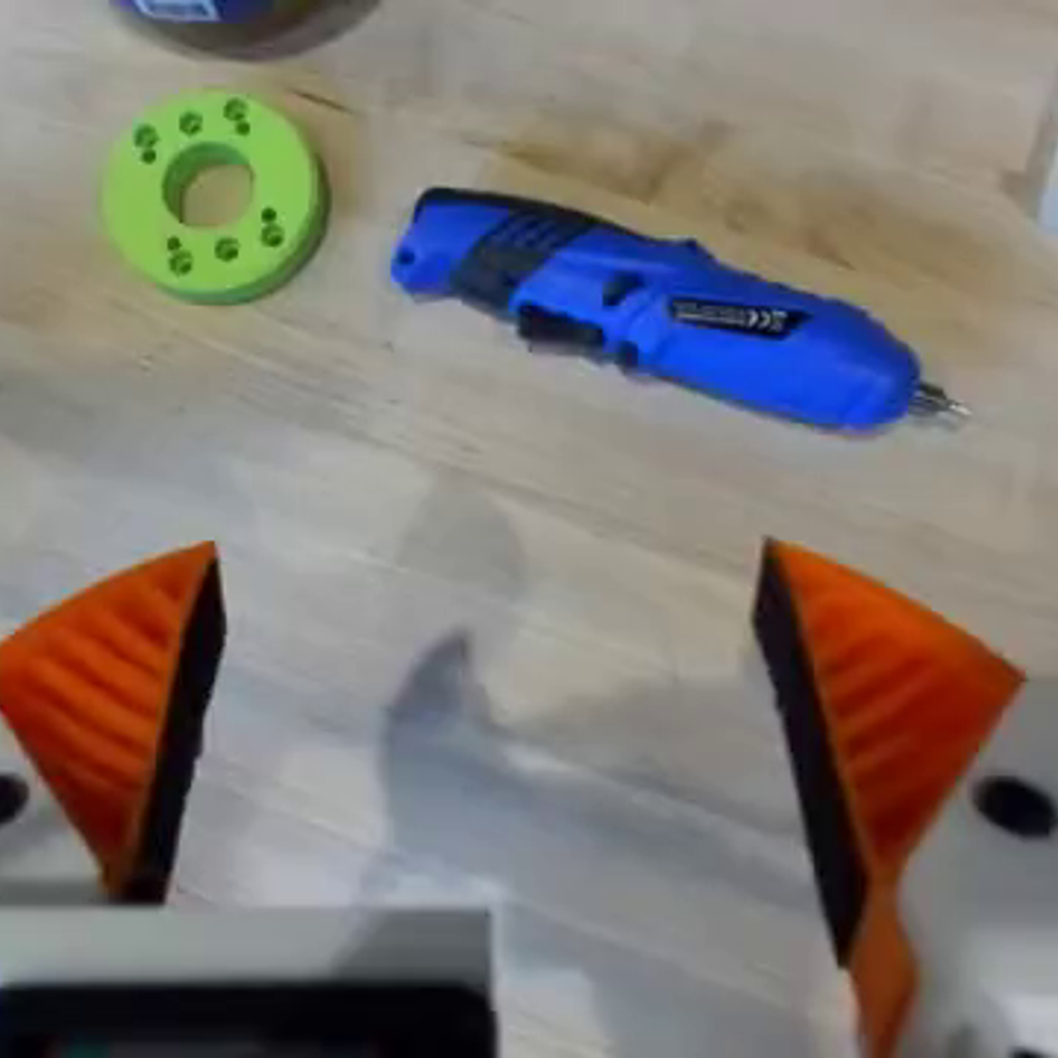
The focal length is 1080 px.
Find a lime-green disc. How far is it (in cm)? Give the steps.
Position in the image: (230, 263)
Edges: (138, 119), (292, 273)
Apparent size = √((292 − 138)² + (273 − 119)²) = 218 px
Actual size ≈ 9.2 cm
Distance = focal length × actual size / apparent size = 1080 × 9.2 / 218 = 45.6 cm
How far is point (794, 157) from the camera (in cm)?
45.0
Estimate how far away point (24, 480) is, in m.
0.444
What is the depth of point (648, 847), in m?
0.411
